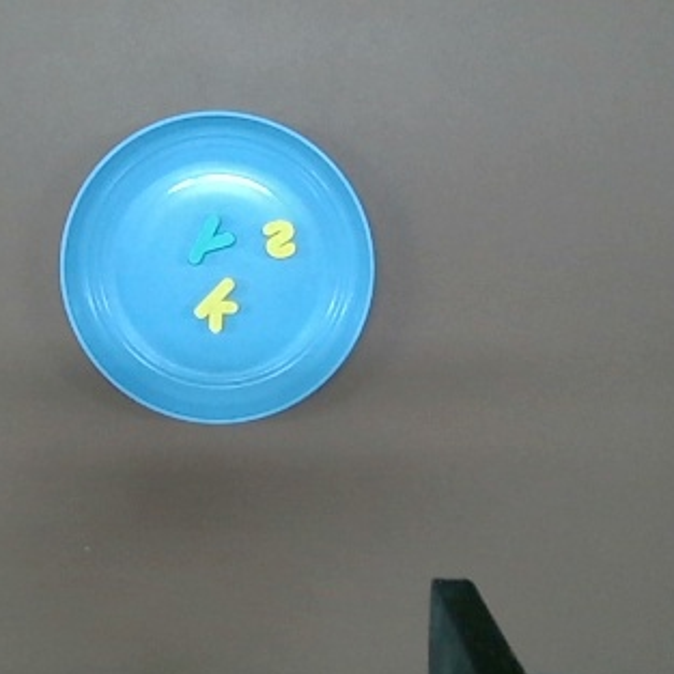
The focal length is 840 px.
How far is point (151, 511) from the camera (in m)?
0.568
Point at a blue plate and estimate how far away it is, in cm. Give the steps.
Position in the image: (216, 246)
Edges: (61, 268), (373, 268)
Size in pixels = 373 − 61 = 312 px
True size ≈ 19.6 cm
Depth = focal length × true size ÷ size in pixels = 840 × 19.6 ÷ 312 = 52.8 cm
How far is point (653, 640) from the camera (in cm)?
57.7
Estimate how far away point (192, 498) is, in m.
0.567
